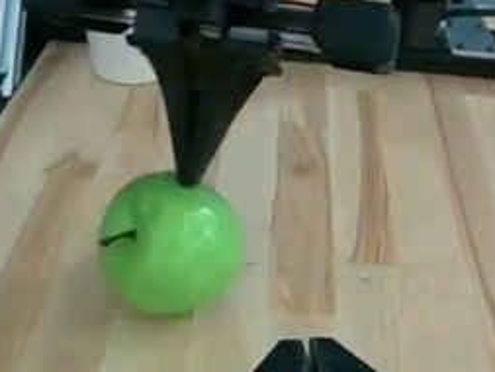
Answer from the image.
Would you say the green apple at pixel 169,233 is wider than 6 inches? Answer yes or no.
no
Horizontally speaking, does the green apple at pixel 169,233 need to move left or right to be in the middle of the image?
right
